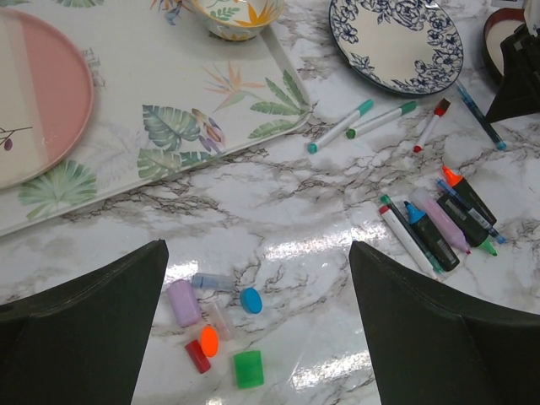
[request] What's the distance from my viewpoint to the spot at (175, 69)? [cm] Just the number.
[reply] 39.9
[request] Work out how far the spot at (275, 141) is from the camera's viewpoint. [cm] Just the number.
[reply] 40.8
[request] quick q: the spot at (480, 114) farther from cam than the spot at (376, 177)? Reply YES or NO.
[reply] YES
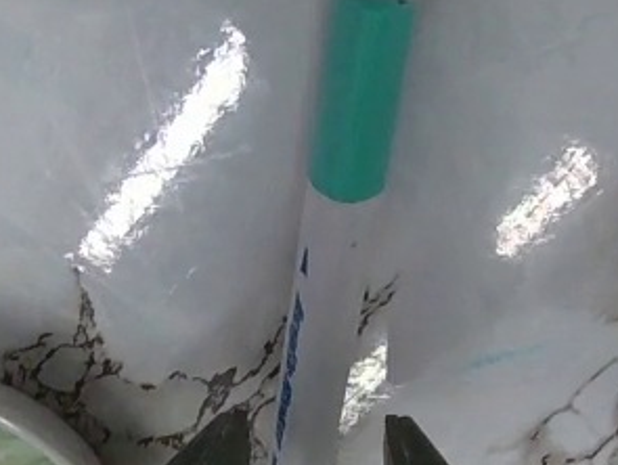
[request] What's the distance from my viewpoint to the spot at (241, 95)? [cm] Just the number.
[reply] 13.7
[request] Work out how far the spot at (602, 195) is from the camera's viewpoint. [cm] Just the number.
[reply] 13.8
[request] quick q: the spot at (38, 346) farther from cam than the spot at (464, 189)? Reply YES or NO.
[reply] YES
